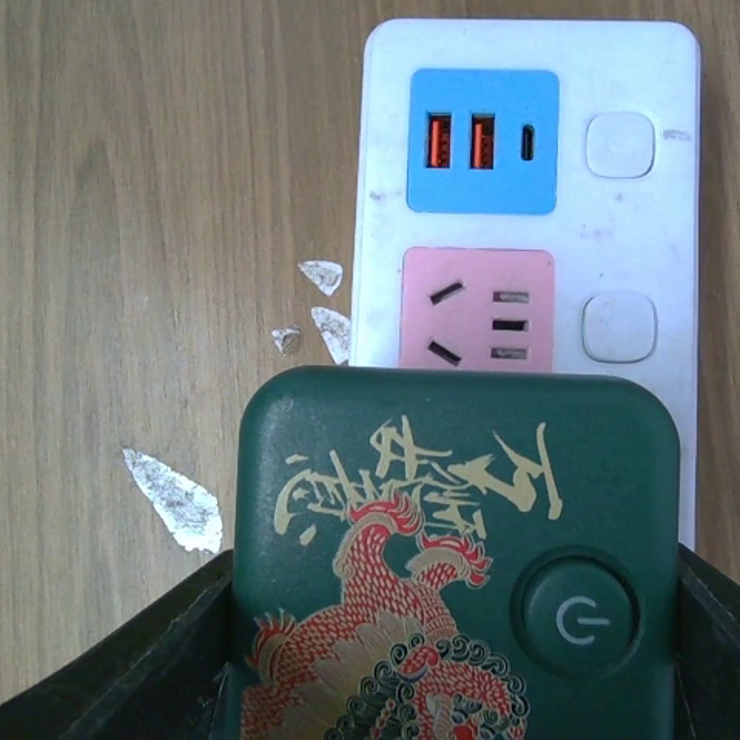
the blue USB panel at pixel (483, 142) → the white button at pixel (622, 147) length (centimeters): 3
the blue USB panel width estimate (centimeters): 3
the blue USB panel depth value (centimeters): 14
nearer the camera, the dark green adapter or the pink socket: dark green adapter
